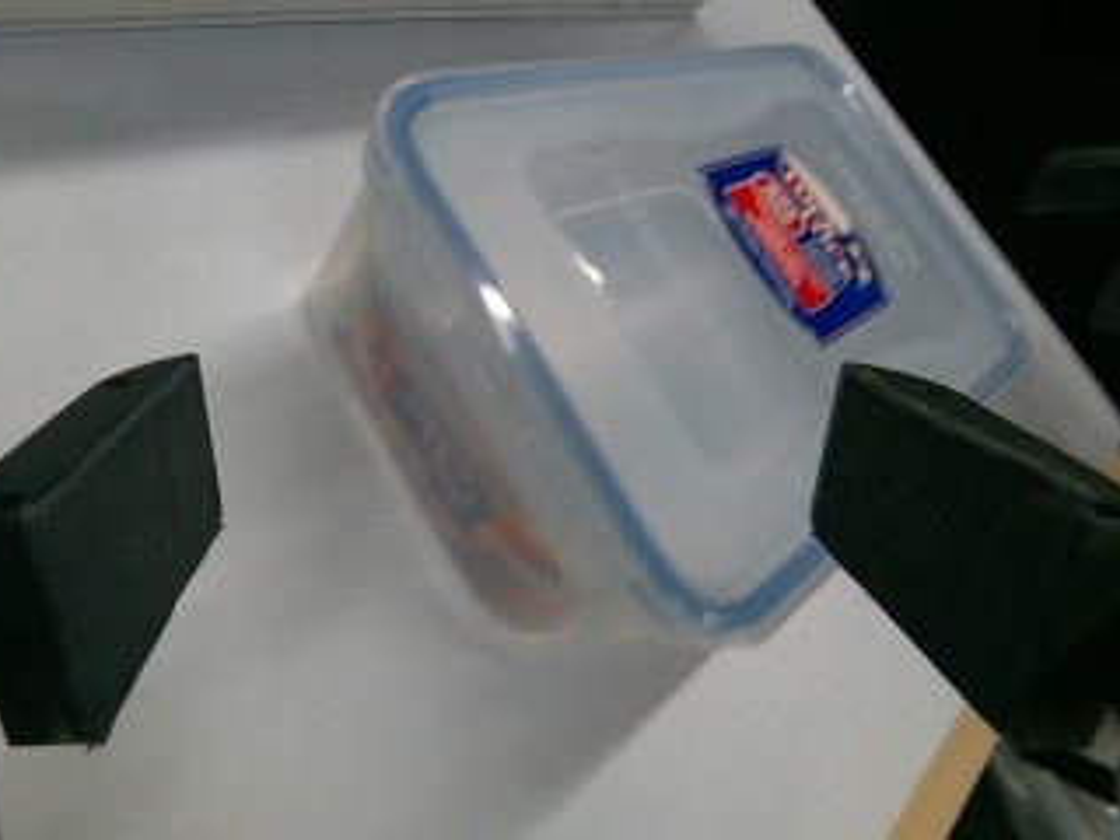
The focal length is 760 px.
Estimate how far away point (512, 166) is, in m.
0.151
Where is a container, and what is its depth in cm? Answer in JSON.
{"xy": [649, 236], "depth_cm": 16.1}
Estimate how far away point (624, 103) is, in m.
0.179
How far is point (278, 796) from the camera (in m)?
0.148
